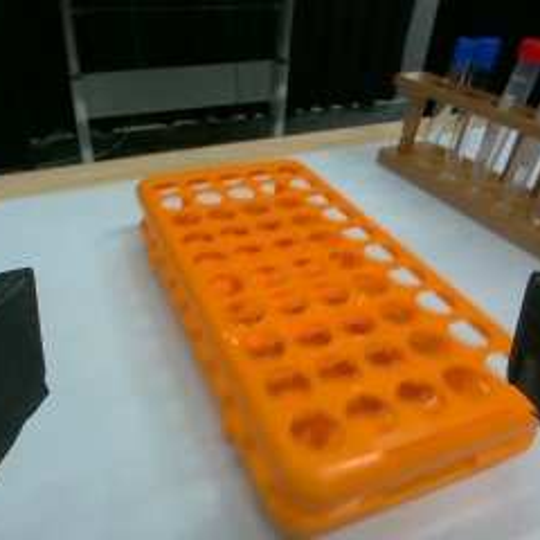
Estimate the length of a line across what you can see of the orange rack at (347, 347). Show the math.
Physical size ≈ 12.7 cm
Edge pixels: (203, 372), (432, 272)
Size in the image = √((432 − 203)² + (372 − 272)²) = 250 px
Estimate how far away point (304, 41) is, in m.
2.323
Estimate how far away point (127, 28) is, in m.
1.832
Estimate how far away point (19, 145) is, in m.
1.610
